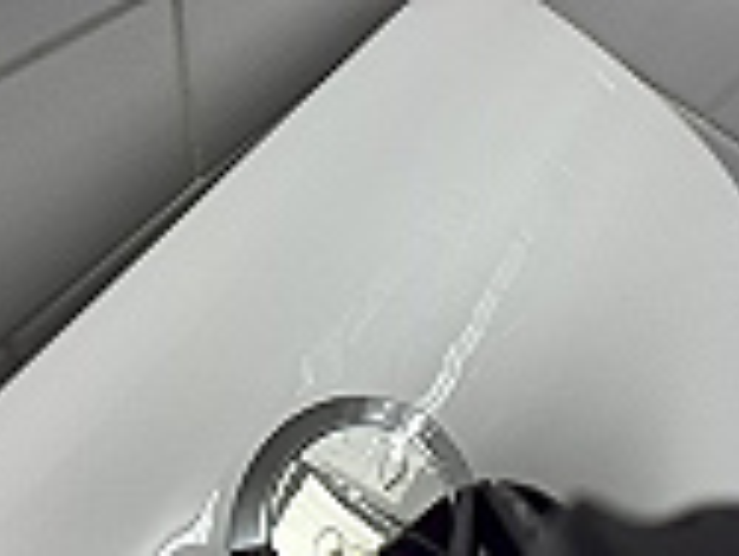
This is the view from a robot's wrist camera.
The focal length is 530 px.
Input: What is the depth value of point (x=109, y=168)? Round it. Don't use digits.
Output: Seventeen centimetres
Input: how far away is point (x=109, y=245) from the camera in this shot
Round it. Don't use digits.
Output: Eighteen centimetres
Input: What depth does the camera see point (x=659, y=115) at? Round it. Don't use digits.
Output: Twenty-two centimetres
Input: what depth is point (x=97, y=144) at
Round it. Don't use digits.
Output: Seventeen centimetres
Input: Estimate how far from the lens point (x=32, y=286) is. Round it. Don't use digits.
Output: Nineteen centimetres
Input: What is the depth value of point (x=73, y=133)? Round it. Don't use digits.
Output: Seventeen centimetres
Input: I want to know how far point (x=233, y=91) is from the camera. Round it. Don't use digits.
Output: Nineteen centimetres
